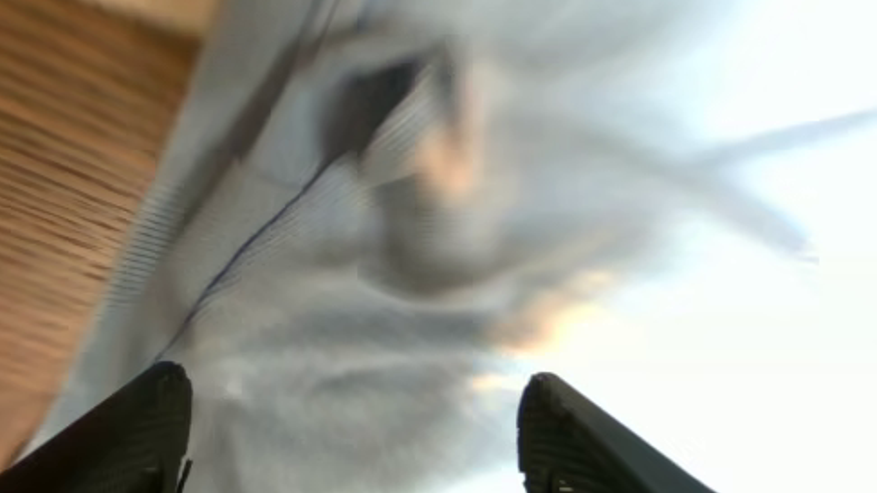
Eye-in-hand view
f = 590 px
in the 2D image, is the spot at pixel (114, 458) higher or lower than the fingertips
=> Lower
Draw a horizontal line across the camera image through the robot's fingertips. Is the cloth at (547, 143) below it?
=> No
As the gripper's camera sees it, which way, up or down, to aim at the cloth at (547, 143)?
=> Up
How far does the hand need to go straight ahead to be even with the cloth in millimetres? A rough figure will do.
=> Roughly 30 millimetres
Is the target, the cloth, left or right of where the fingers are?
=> Right
